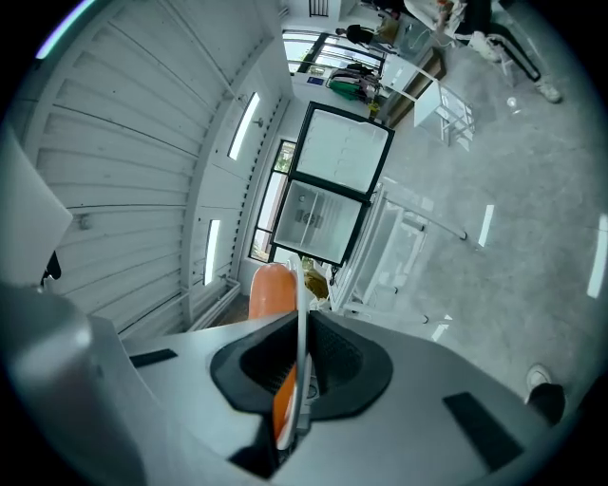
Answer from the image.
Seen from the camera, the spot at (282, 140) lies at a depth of 342.0 centimetres.
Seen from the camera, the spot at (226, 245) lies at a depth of 327.5 centimetres.
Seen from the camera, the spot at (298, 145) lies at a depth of 64.7 centimetres.
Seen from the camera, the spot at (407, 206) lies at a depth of 68.8 centimetres.
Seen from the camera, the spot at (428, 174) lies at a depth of 121.1 centimetres.
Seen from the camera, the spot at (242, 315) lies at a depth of 308.7 centimetres.
